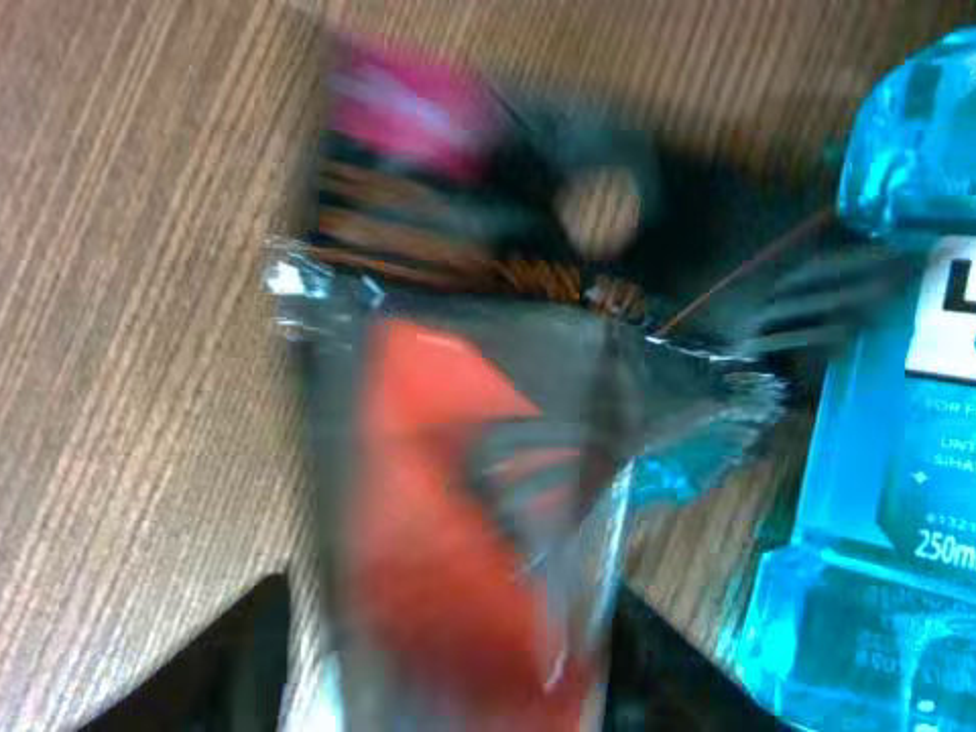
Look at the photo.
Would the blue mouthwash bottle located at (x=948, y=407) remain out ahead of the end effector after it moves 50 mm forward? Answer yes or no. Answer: No.
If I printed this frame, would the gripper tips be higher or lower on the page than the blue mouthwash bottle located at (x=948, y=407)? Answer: Lower.
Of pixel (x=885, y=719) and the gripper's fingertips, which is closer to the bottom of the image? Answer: Pixel (x=885, y=719).
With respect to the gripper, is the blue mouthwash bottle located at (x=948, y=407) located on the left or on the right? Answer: Right.
